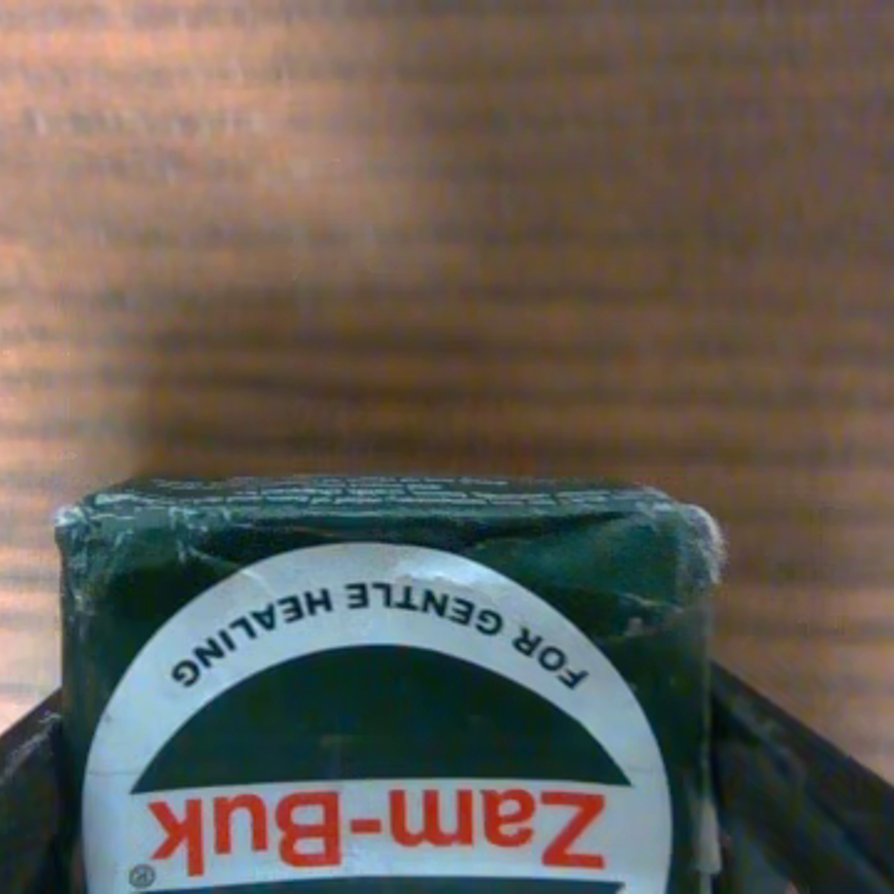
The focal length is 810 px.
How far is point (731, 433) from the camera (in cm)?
9.7
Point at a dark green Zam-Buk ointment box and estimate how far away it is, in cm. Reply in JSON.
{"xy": [386, 661], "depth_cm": 7.3}
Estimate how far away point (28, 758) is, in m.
0.07
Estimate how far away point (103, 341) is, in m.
0.10
